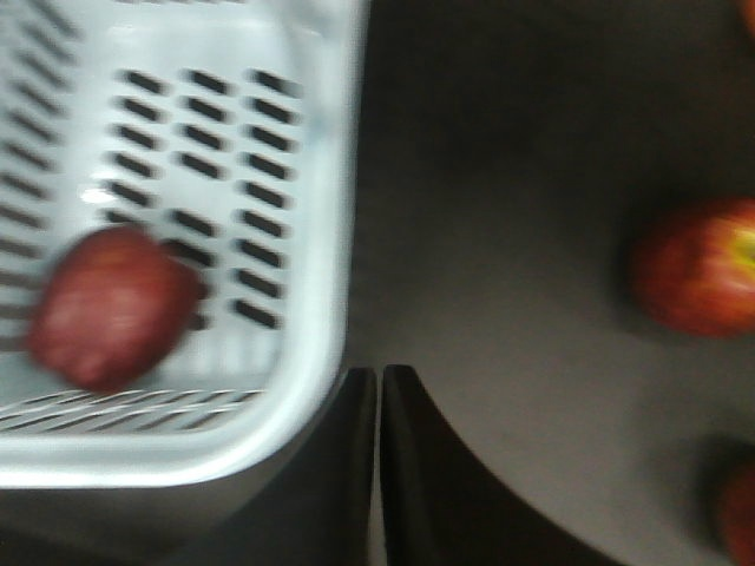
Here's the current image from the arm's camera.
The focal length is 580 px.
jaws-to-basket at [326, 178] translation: 2.1 centimetres left, 2.3 centimetres up and 11.6 centimetres forward
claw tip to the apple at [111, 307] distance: 20.7 centimetres
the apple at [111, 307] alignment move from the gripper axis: 12.9 centimetres left and 4.8 centimetres down
